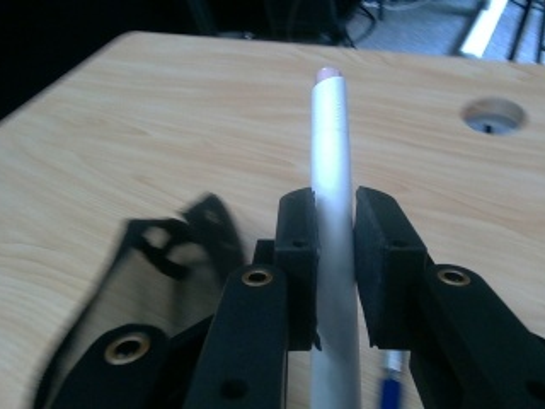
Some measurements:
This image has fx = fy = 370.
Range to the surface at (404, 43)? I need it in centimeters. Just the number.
146.4
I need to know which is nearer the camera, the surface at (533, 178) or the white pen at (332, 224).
white pen at (332, 224)
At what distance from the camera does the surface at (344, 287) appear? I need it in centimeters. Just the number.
9.2
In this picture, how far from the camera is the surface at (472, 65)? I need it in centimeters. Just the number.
34.7
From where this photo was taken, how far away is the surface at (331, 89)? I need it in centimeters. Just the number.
13.2
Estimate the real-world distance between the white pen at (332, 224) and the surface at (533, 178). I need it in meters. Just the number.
0.230
